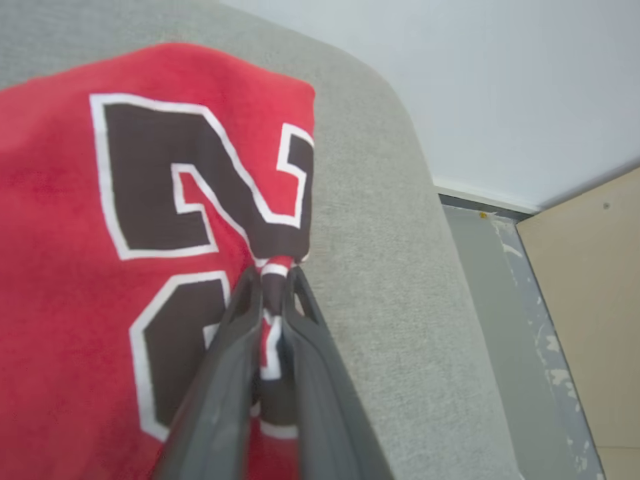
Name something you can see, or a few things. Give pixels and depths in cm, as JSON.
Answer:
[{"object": "raw beige board", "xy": [624, 301], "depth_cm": 78.4}, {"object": "dark skirting strip", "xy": [484, 203], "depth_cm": 87.9}, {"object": "paint-flecked grey floor", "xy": [496, 301], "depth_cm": 81.5}]

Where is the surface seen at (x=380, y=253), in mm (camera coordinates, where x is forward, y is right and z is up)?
(211, 38, -9)

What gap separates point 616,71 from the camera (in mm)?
565

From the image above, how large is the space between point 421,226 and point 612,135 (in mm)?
713

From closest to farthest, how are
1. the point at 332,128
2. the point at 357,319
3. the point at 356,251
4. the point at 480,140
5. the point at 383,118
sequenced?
the point at 357,319 < the point at 356,251 < the point at 332,128 < the point at 383,118 < the point at 480,140

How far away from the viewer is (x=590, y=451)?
0.75 m

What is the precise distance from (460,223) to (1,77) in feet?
2.95

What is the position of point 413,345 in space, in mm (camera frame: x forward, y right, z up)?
(191, 54, -61)

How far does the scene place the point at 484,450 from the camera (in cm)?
19.0

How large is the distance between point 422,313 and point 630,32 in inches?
23.19

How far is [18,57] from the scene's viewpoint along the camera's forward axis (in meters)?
0.14

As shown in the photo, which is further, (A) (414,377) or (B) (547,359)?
(B) (547,359)

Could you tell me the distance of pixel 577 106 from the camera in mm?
624

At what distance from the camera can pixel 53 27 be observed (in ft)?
0.51

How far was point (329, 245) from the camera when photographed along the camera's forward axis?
0.623ft

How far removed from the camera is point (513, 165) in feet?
2.48

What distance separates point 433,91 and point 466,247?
432 mm

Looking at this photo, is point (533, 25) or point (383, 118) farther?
point (533, 25)
